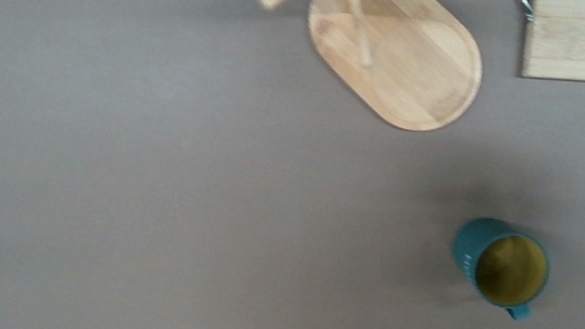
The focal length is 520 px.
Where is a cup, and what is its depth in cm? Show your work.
Location: (500, 259)
Endpoints: (456, 236), (541, 288)
Apparent size = √((541 − 456)² + (288 − 236)²) = 100 px
True size ≈ 11.2 cm
Distance from the camera = focal length × true size / apparent size = 520 × 11.2 / 100 = 58.2 cm
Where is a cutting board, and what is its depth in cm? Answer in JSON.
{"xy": [584, 36], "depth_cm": 58.0}
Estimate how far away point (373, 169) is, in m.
0.627
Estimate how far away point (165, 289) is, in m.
0.657
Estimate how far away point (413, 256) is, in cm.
64.2
